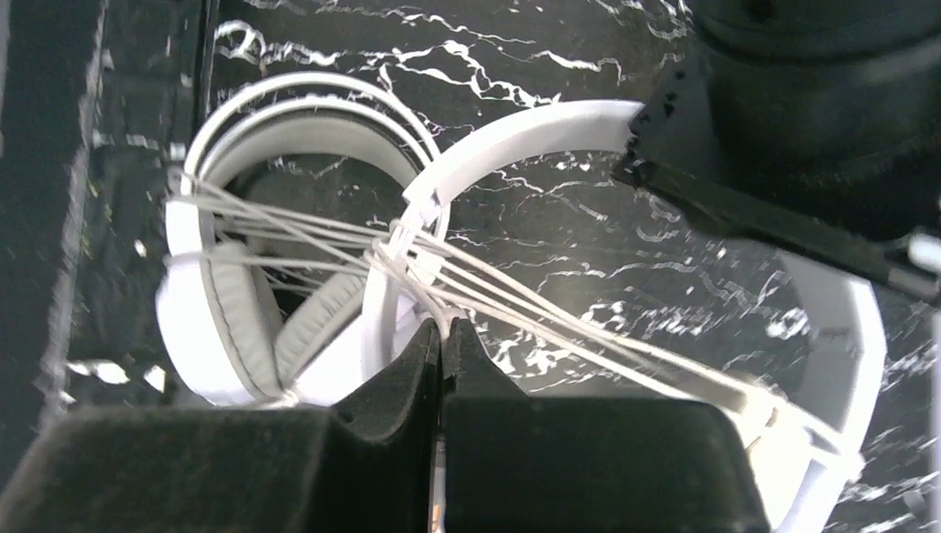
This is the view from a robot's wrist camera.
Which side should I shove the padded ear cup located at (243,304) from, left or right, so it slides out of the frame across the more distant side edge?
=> Left.
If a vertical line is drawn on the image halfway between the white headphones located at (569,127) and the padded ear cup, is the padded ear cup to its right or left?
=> Left.
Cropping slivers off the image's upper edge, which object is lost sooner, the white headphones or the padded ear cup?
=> The white headphones.
